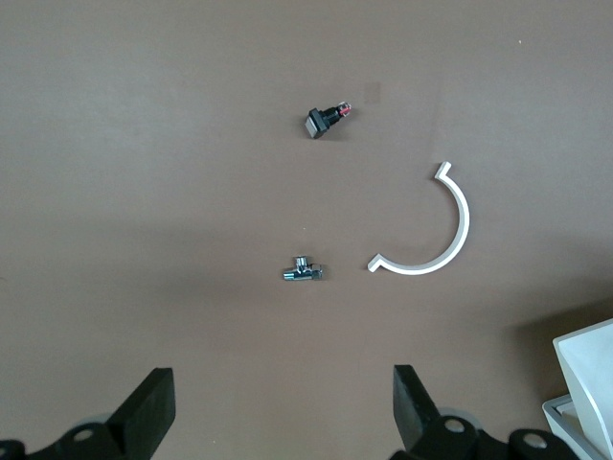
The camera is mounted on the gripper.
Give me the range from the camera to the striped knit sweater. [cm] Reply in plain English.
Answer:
No striped knit sweater in view, so I can't say.
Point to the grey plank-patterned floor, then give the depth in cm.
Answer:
I don't see a grey plank-patterned floor.
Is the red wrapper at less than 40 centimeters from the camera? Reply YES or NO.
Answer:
I can't answer that: there isn't a red wrapper in the photo.
